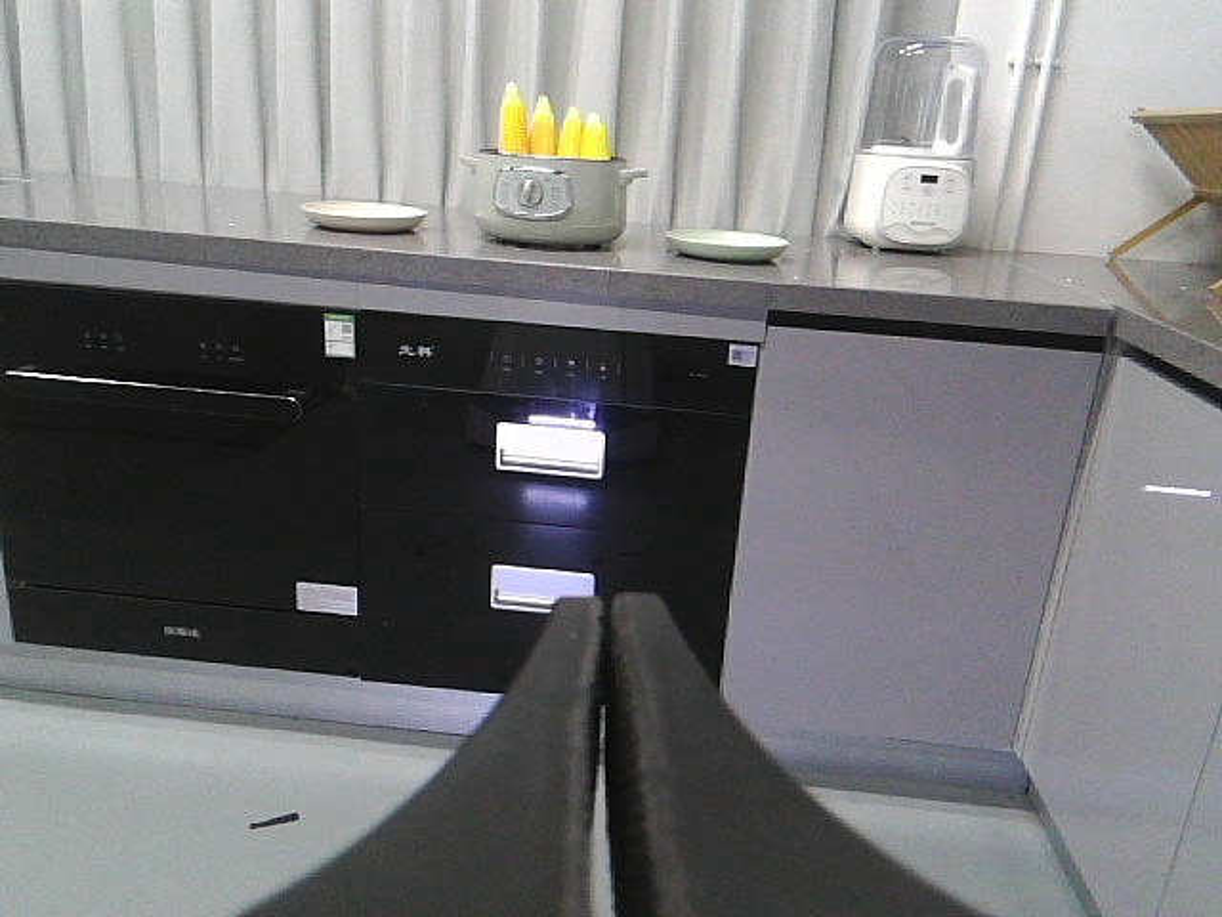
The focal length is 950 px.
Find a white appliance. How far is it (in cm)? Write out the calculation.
Pixel: (909, 182)
Edges: (902, 246), (926, 39)
Size in the image = √((926 - 902)² + (246 - 39)²) = 208 px
Actual size ≈ 36.9 cm
Distance = focal length × actual size / size in the image = 950 × 36.9 / 208 = 168.5 cm
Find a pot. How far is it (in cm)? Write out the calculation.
Pixel: (531, 199)
Edges: (473, 194), (626, 205)
Size in the image = √((626 - 473)² + (205 - 194)²) = 153 px
Actual size ≈ 23.8 cm
Distance = focal length × actual size / size in the image = 950 × 23.8 / 153 = 147.8 cm
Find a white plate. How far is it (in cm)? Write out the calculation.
Pixel: (337, 214)
Edges: (308, 216), (424, 216)
Size in the image = 424 - 308 = 116 px
Actual size ≈ 17.8 cm
Distance = focal length × actual size / size in the image = 950 × 17.8 / 116 = 145.8 cm
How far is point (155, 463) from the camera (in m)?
1.489
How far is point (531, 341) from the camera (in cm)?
138.7
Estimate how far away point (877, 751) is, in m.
1.578
